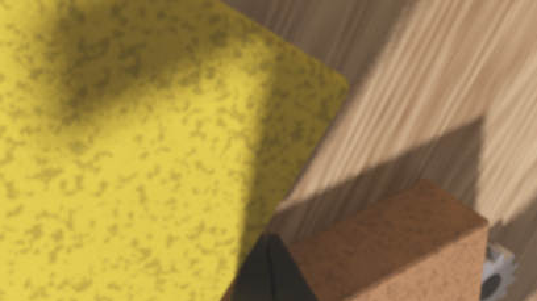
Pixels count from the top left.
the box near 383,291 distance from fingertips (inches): 1.5
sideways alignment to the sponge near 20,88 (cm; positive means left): +3.9
